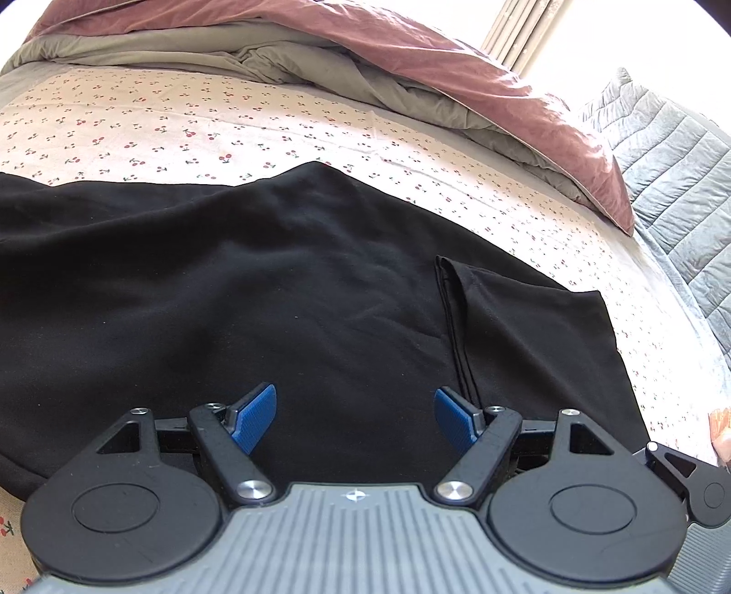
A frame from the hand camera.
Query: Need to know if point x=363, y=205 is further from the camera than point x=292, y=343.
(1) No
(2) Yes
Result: 2
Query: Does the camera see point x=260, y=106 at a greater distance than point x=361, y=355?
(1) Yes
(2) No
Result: 1
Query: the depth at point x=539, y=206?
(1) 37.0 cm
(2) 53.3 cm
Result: 2
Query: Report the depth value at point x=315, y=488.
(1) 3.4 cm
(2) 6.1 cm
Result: 2
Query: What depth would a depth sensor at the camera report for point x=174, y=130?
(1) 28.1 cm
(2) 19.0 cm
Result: 1
